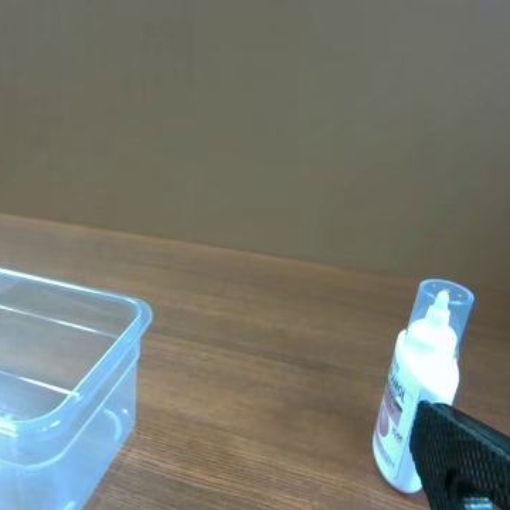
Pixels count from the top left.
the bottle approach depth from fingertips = 14.2cm
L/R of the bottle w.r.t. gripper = right
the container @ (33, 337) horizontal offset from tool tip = left 13.6cm
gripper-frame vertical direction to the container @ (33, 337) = down
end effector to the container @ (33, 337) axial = 22.8cm
